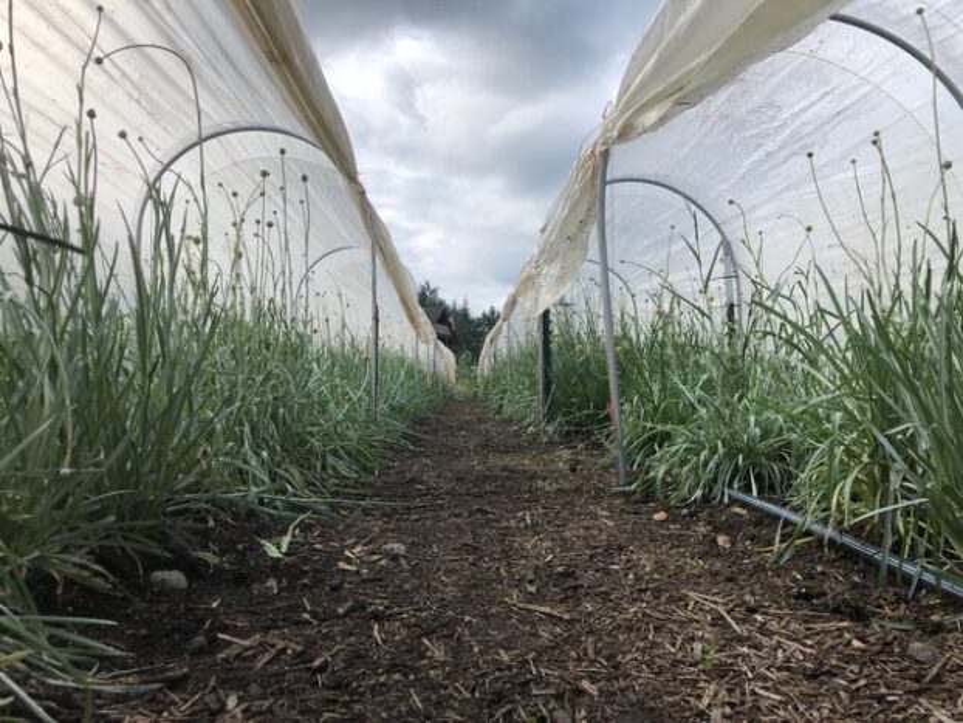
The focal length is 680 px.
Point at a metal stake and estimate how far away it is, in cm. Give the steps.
Position in the image: (609, 325)
Opposite edges: (599, 152), (621, 486)
Size in pixels = sqrt((621 - 599)^2 + (486 - 152)^2) = 335 px
True size: about 110.0 cm
Depth = focal length * true size / size in pixels = 680 * 110.0 / 335 = 223.3 cm
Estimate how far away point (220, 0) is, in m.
2.000
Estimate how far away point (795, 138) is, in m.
2.347
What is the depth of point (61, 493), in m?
1.727
